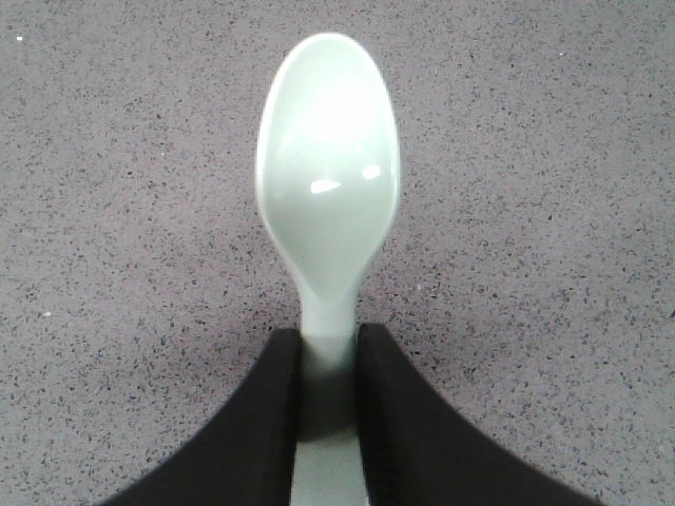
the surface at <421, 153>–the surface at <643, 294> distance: 6 inches
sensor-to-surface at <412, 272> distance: 13 inches
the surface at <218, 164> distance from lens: 14 inches
